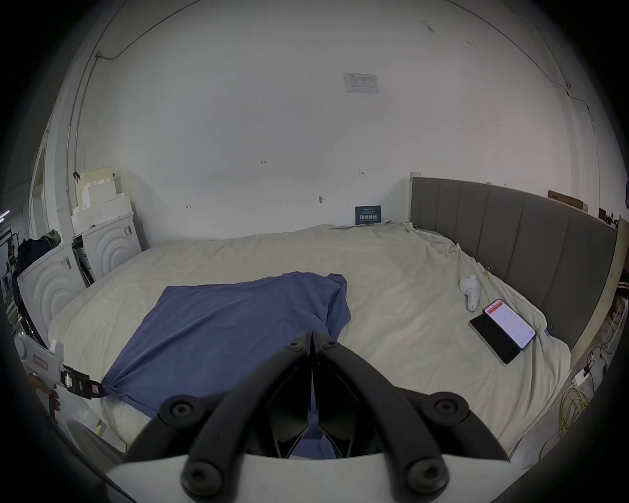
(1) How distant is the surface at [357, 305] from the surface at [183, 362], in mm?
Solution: 444
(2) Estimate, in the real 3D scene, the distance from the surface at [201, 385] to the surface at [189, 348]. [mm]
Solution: 112
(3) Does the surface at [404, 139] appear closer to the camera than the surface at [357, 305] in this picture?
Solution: No
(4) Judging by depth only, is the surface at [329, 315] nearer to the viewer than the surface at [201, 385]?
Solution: No
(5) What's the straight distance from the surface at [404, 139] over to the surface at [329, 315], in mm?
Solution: 1203
